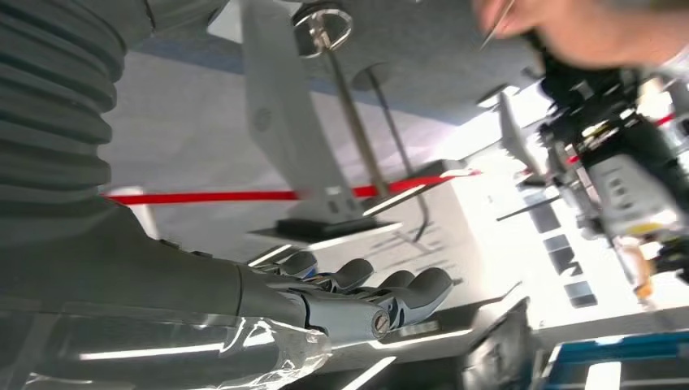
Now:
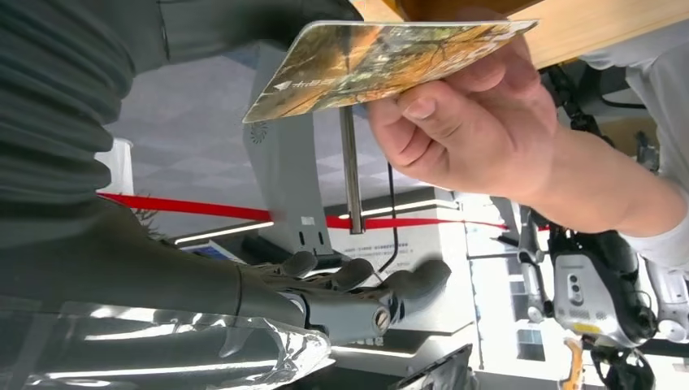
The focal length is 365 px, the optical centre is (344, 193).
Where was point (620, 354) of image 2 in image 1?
[687, 244]
